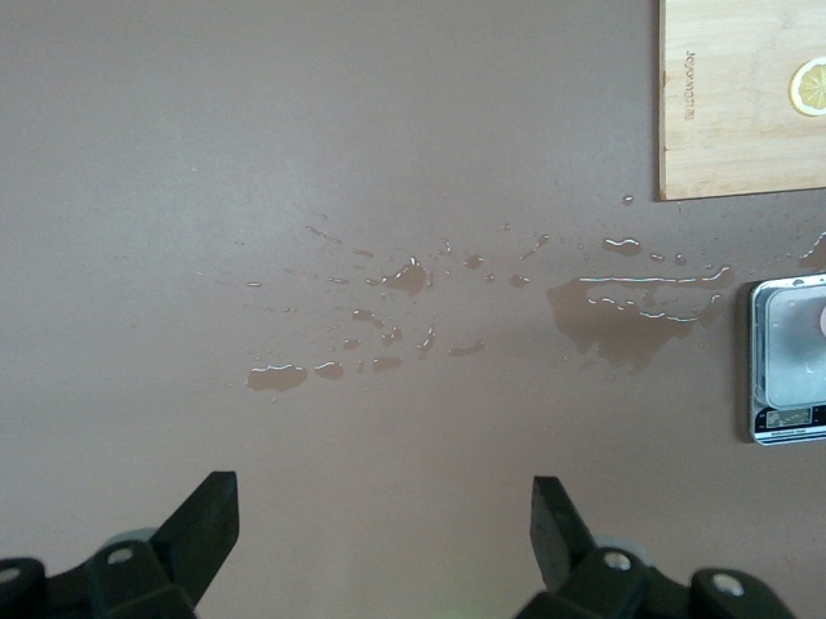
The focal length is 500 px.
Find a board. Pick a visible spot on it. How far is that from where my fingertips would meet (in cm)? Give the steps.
Where the fingertips would meet: pixel (385, 504), depth ≈ 16.4 cm
Board: pixel (736, 136), depth ≈ 54.8 cm
Ahead = object depth − fingertip depth = 54.8 − 16.4 = 38.4 cm
Right of the fingertips ≈ 36.3 cm
Down from the fingertips ≈ -26.0 cm
Total distance = √(ahead² + right² + down²) = √(38.4² + 36.3² + (-26.0)²) = 58.9 cm
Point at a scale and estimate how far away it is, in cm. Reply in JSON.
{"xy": [787, 306], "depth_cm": 55.7}
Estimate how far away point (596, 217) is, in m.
0.574
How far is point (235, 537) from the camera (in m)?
0.154
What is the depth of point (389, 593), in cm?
66.0
